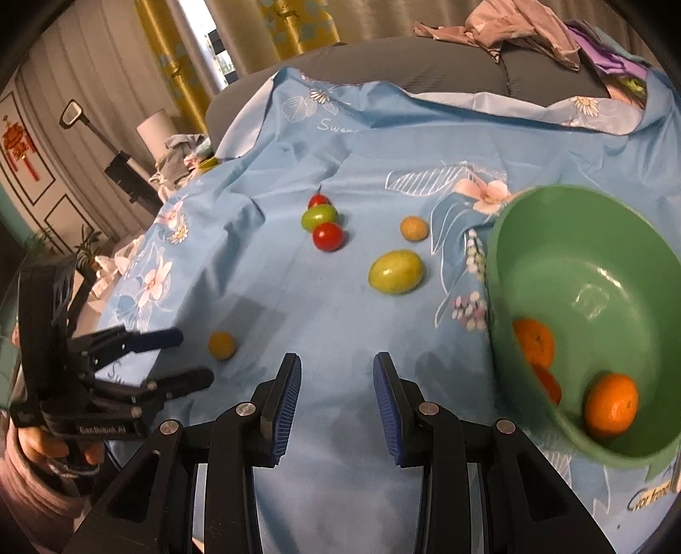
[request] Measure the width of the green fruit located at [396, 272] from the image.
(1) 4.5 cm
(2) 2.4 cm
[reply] (1) 4.5 cm
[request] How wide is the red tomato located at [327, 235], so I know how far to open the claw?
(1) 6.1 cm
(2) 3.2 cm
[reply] (2) 3.2 cm
